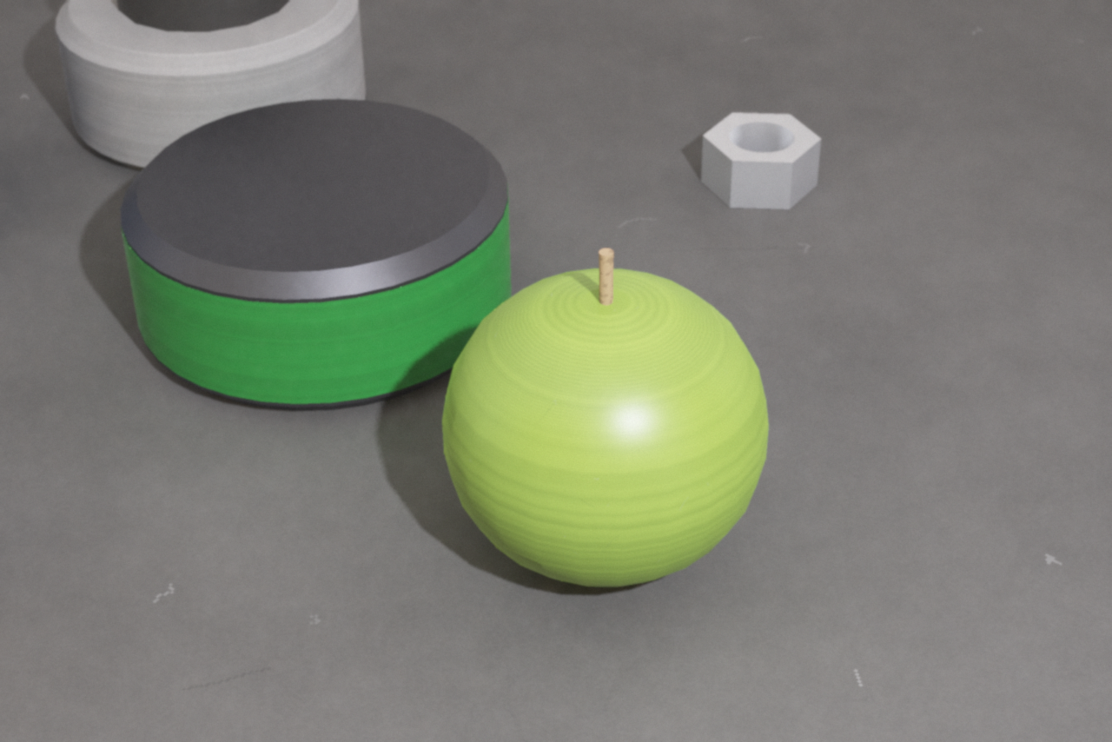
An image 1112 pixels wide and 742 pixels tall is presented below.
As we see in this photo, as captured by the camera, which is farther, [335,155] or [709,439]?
[335,155]

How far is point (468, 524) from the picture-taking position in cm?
34.9

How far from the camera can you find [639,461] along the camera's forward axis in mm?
300

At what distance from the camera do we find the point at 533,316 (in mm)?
313

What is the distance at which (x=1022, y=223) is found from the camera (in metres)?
0.441

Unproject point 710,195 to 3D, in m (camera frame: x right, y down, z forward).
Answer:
(0.039, -0.045, 0.454)

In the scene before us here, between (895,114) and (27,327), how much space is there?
237 mm

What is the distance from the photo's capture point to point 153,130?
0.453 meters

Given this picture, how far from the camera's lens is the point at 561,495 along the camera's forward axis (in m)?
0.303

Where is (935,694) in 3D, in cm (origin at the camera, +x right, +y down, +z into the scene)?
(6.6, 5.6, 31.1)

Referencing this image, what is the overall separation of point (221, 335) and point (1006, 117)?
23.4 centimetres

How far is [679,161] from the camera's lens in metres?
0.468

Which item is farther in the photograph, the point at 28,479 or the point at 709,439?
the point at 28,479

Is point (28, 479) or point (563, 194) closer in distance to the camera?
point (28, 479)

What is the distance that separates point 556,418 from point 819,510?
7.5cm

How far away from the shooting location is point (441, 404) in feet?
1.252

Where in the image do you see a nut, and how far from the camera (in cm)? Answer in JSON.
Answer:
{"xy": [760, 161], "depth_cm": 44.0}

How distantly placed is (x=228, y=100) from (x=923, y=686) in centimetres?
23.5
